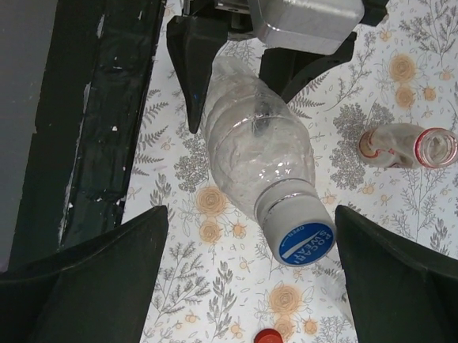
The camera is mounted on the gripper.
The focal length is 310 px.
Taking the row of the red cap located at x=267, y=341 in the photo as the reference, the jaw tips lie above it.
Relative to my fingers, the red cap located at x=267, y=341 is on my right.
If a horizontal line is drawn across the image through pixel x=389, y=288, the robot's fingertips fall above it.
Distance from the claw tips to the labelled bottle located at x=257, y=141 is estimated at 4 cm.
